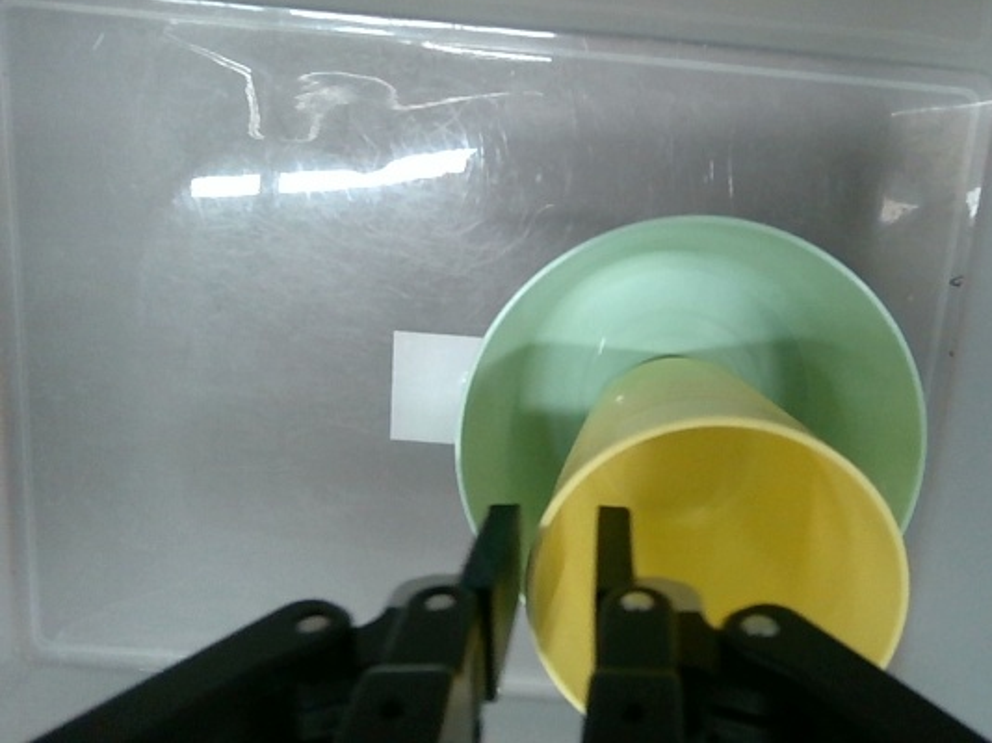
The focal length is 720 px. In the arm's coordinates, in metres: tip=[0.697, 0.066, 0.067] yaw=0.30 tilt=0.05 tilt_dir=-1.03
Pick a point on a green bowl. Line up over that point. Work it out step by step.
Green bowl: pixel (820, 318)
Going straight down, the gripper lands at: (555, 577)
Error right in the picture ≈ 0.076 m
Error up in the picture ≈ 0.050 m
Picture right, in the arm's axes = (cos(yaw), sin(yaw)) = (cos(0.30), sin(0.30)) = (0.955, 0.296)
Picture up, in the arm's axes = (-sin(yaw), cos(yaw)) = (-0.296, 0.955)
Move = error right × picture right + error up × picture up = 0.076 × (0.955, 0.296) + 0.050 × (-0.296, 0.955) = (0.058, 0.070) m
Goal = tip + move = (0.697, 0.066) + (0.058, 0.070) = (0.755, 0.136) m
Length of the move = √(0.058² + 0.070²) = 0.091 m
Lined up to begin with (within 0.02 m)? 0.091 ≥ 0.02, so no
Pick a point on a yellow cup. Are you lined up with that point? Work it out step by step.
Yellow cup: pixel (744, 521)
Going straight down, the gripper lands at: (555, 577)
Error right in the picture ≈ 0.054 m
Error up in the picture ≈ -0.009 m, ignoring height (the point only appears above the landing spot because of the viewpoint)
Picture right, in the arm's axes = (cos(yaw), sin(yaw)) = (cos(0.30), sin(0.30)) = (0.955, 0.296)
Picture up, in the arm's axes = (-sin(yaw), cos(yaw)) = (-0.296, 0.955)
Move = error right × picture right + error up × picture up = 0.054 × (0.955, 0.296) + (-0.009) × (-0.296, 0.955) = (0.054, 0.007) m
Goal = tip + move = (0.697, 0.066) + (0.054, 0.007) = (0.751, 0.073) m
Length of the move = √(0.054² + 0.007²) = 0.054 m
Lined up (within 0.02 m)? 0.054 ≥ 0.02, so no
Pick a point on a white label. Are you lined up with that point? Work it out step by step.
White label: pixel (430, 389)
Going straight down, the gripper lands at: (555, 577)
Error right in the picture ≈ -0.042 m
Error up in the picture ≈ 0.027 m
Picture right, in the arm's axes = (cos(yaw), sin(yaw)) = (cos(0.30), sin(0.30)) = (0.955, 0.296)
Picture up, in the arm's axes = (-sin(yaw), cos(yaw)) = (-0.296, 0.955)
Move = error right × picture right + error up × picture up = -0.042 × (0.955, 0.296) + 0.027 × (-0.296, 0.955) = (-0.048, 0.013) m
Goal = tip + move = (0.697, 0.066) + (-0.048, 0.013) = (0.649, 0.079) m
Length of the move = √((-0.048)² + 0.013²) = 0.050 m
Lined up (within 0.02 m)? 0.050 ≥ 0.02, so no
